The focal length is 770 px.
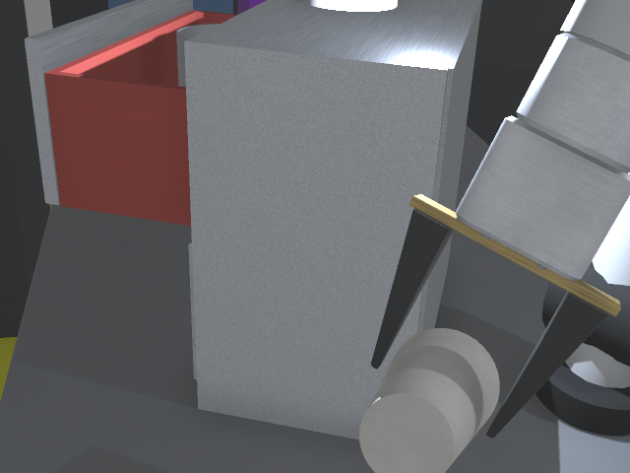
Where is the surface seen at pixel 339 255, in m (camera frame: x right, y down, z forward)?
(0.018, 0.014, 0.575)

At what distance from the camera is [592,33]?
373 millimetres

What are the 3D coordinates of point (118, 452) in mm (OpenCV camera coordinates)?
(-156, 172, 625)

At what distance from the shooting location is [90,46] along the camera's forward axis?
655mm

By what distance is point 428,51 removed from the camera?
54.3 centimetres

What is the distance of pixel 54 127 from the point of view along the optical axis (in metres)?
0.616

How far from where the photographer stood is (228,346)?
0.638 m

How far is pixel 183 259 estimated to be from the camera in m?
0.915

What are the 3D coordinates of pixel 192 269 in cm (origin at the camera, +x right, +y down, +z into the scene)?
(-10.0, 2.7, 63.8)

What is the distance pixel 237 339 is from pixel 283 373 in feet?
0.153

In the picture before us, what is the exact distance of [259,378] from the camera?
64.5 centimetres

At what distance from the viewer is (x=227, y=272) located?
60.7 cm

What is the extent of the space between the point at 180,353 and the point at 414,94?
37.1 centimetres

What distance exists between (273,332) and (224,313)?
42mm

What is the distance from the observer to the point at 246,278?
605mm
